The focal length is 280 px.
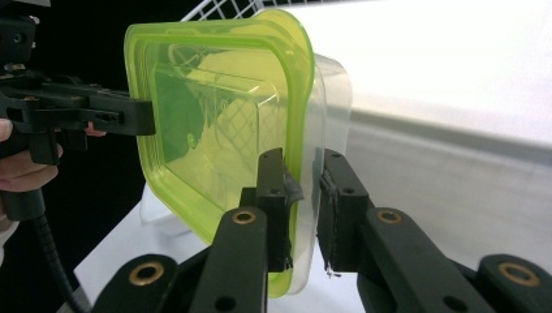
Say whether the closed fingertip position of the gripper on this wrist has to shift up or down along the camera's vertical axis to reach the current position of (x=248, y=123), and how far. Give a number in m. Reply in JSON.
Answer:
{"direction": "up", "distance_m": 0.026}

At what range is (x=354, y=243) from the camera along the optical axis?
0.075 m

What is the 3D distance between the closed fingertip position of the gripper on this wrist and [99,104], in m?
0.175

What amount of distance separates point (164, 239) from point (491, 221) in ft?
1.459

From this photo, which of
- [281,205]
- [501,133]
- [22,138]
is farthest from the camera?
[501,133]

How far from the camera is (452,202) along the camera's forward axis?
0.313m

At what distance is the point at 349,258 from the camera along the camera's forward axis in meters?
0.077

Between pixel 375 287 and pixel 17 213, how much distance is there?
27.2cm

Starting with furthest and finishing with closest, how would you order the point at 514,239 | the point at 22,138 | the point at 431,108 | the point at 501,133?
1. the point at 431,108
2. the point at 501,133
3. the point at 514,239
4. the point at 22,138

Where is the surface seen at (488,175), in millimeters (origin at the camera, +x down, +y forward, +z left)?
(22, 316, -240)

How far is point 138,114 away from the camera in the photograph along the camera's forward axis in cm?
21.1

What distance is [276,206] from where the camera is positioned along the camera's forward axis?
76mm

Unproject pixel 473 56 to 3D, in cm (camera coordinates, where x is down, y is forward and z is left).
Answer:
(-14.9, 42.3, -29.8)

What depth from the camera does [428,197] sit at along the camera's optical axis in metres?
0.328

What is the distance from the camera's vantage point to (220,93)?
0.578 feet

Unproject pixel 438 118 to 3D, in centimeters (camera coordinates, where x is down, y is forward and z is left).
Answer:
(-5.2, 38.2, -22.1)

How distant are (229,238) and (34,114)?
18.2cm

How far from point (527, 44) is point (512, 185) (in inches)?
9.24

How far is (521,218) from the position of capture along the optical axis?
27.7 cm

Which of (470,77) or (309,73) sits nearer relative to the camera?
(309,73)

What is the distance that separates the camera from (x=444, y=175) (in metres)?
0.337

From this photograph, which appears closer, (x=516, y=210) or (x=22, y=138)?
(x=22, y=138)

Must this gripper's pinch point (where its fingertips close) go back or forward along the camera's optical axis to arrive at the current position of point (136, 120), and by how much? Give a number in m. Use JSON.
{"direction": "forward", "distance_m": 0.099}

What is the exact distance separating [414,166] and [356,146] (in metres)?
0.086

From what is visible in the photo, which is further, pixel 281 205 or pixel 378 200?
pixel 378 200

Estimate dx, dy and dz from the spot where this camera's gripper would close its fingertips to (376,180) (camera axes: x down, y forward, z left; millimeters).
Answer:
(25, 257, -124)

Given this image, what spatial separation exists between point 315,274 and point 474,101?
0.308 metres
